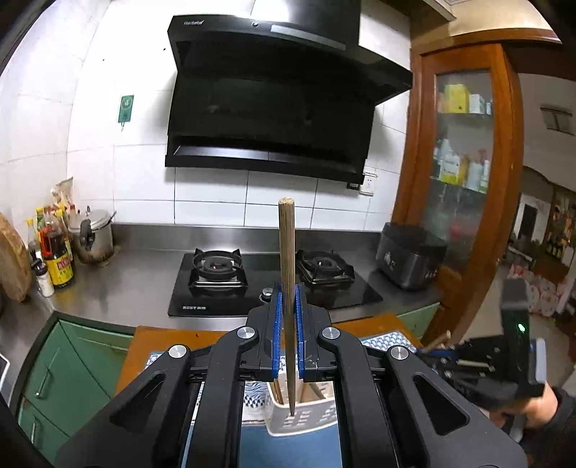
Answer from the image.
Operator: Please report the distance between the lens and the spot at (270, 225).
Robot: 105.1 centimetres
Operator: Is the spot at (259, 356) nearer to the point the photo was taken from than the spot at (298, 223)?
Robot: yes
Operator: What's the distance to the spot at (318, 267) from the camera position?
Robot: 87.5 centimetres
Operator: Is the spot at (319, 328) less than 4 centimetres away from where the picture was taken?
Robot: no
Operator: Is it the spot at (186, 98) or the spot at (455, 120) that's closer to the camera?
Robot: the spot at (186, 98)
